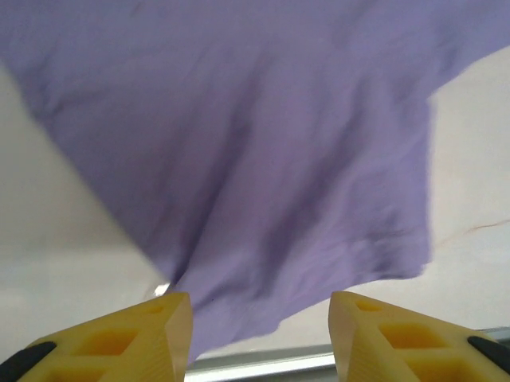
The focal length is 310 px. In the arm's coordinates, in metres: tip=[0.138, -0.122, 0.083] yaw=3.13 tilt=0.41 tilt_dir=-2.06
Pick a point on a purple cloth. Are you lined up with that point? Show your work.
Purple cloth: at (249, 134)
Where the gripper would land: (234, 247)
Offset right in the picture ≈ 0.008 m
Offset up in the picture ≈ 0.056 m
Picture right, in the arm's axes = (cos(yaw), sin(yaw)) = (cos(3.13), sin(3.13)) = (-1.000, 0.012)
Picture up, in the arm's axes = (-sin(yaw), cos(yaw)) = (-0.012, -1.000)
Move = offset right × picture right + offset up × picture up = 0.008 × (-1.000, 0.012) + 0.056 × (-0.012, -1.000) = (-0.009, -0.056) m
New position = tip + move = (0.138, -0.122) + (-0.009, -0.056) = (0.129, -0.178) m
Distance to move = √((-0.009)² + (-0.056)²) = 0.057 m
Lined up (within 0.02 m)? 0.057 ≥ 0.02, so no
